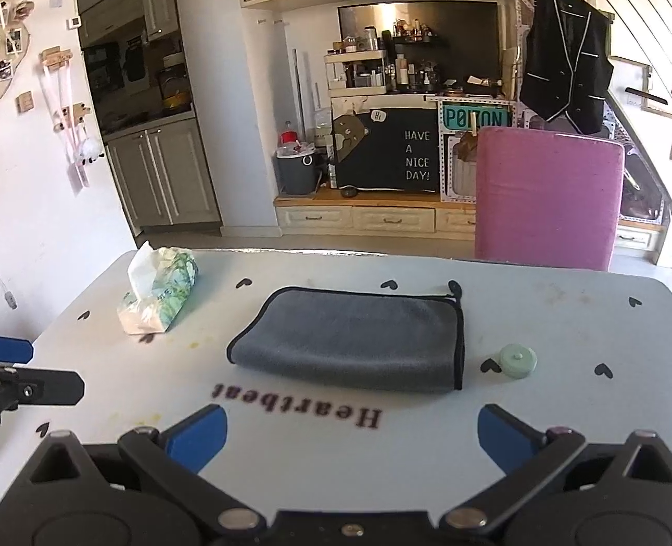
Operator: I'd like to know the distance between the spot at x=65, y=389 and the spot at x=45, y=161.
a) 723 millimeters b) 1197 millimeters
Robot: b)
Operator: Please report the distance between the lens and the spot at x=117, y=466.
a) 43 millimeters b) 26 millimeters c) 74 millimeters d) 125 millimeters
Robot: c)
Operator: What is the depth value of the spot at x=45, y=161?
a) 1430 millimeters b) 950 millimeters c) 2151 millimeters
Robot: b)
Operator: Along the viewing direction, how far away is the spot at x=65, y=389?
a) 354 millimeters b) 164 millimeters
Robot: b)
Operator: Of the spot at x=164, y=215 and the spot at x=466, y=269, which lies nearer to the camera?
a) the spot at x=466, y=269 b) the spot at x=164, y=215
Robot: a)
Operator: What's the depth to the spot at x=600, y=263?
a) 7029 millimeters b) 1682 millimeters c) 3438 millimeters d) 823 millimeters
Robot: b)
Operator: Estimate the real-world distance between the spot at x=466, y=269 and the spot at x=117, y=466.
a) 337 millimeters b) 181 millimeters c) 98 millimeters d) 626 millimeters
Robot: d)
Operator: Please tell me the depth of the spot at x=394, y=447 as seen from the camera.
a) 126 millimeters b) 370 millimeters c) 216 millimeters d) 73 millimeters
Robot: b)
